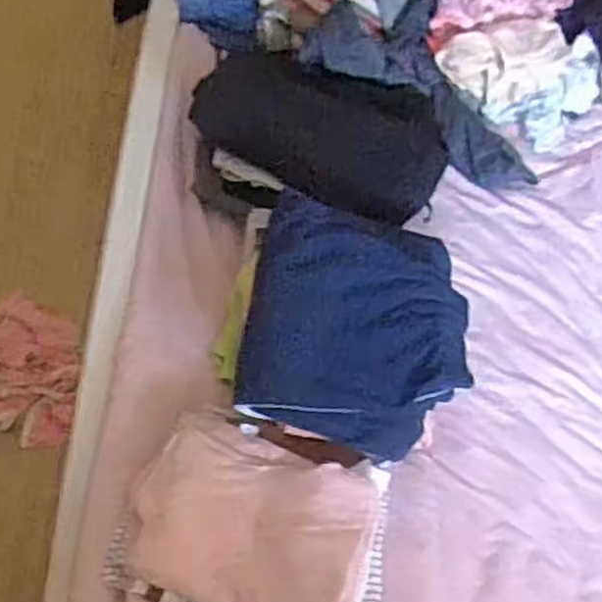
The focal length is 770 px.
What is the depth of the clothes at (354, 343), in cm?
88.1
